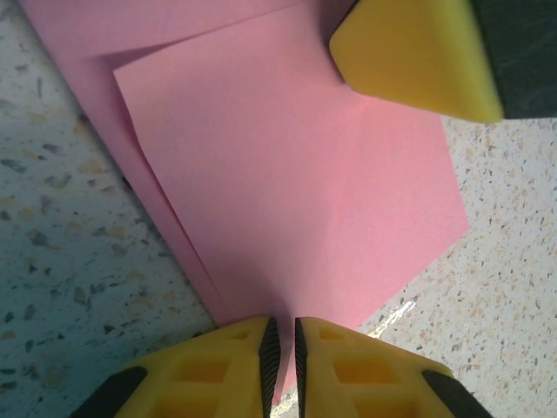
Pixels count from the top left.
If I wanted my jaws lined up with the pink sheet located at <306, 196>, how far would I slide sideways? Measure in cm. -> right 0.6
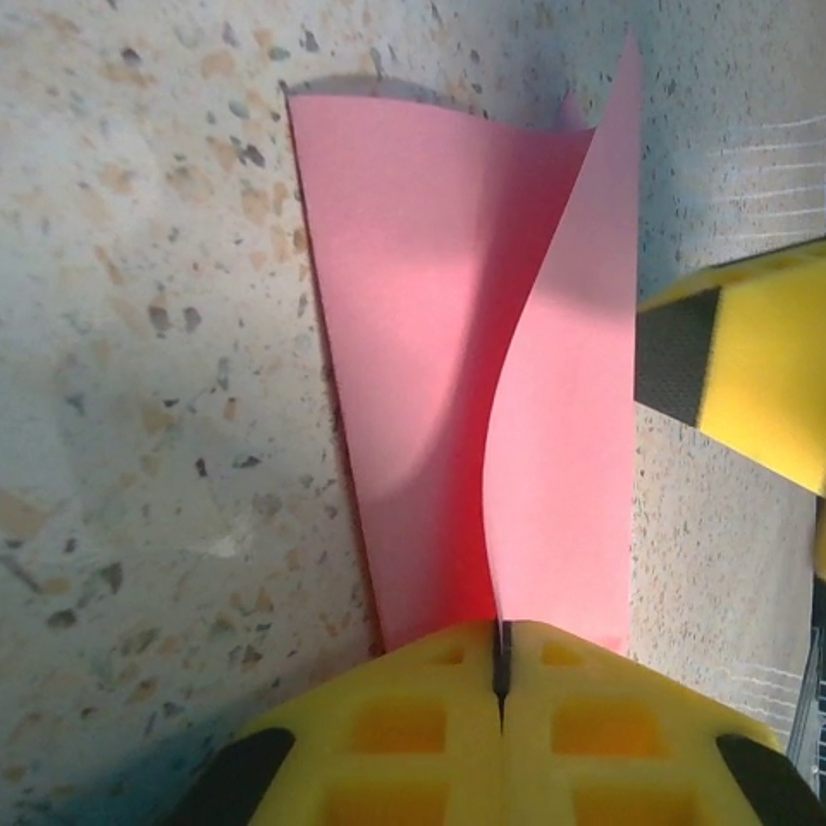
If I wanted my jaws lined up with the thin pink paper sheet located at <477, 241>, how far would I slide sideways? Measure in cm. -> left 0.4
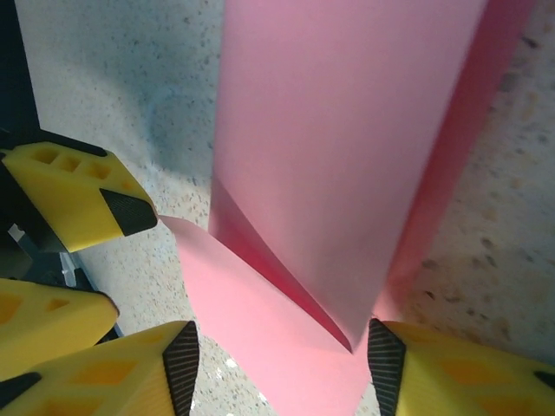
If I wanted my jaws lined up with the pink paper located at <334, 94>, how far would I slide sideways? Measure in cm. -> right 1.4
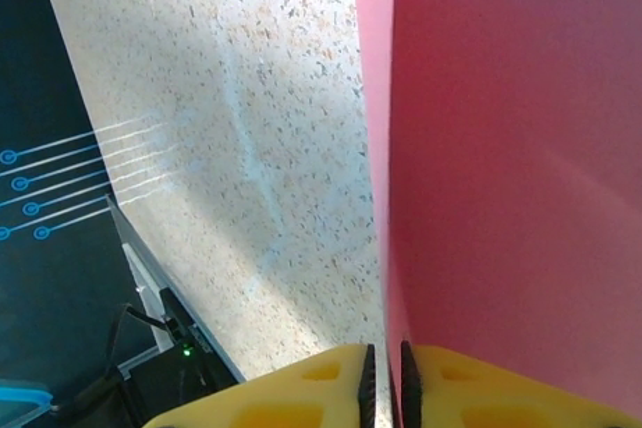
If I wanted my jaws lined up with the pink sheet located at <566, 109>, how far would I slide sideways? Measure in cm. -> right 3.5
